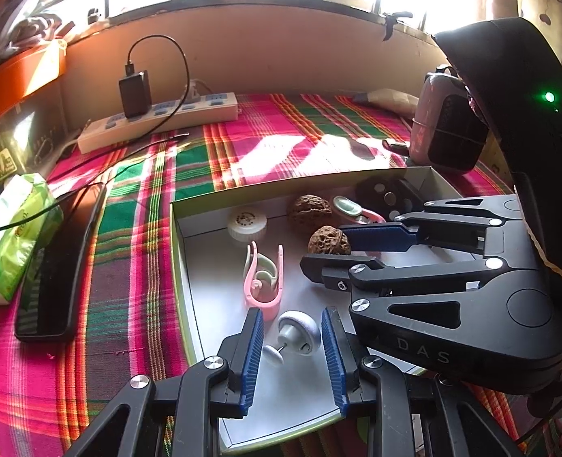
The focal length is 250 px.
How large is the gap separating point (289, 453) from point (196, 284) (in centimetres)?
11.4

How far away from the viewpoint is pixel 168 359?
0.384 feet

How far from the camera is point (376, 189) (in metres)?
0.197

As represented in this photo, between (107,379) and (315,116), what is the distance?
0.414 metres

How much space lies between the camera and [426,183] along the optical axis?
227 mm

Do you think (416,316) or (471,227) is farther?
(471,227)

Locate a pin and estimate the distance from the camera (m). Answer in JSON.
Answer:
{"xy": [294, 333], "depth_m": 0.109}

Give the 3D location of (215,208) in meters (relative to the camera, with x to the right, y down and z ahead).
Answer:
(-0.045, -0.015, 0.170)

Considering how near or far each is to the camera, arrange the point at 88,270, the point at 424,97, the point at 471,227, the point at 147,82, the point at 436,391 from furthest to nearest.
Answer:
the point at 147,82, the point at 424,97, the point at 88,270, the point at 471,227, the point at 436,391

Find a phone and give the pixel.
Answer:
[55,267]

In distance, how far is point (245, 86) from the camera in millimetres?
445

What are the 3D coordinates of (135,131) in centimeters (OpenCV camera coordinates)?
(-20.7, -14.3, 29.5)

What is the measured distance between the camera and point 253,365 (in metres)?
0.084

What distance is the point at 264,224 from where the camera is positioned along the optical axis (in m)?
0.166

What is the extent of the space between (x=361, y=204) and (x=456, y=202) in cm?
7.8

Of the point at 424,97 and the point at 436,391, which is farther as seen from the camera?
the point at 424,97

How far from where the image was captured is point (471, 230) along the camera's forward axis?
0.350 ft

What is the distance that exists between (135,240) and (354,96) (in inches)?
19.38

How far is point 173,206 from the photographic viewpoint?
0.155m
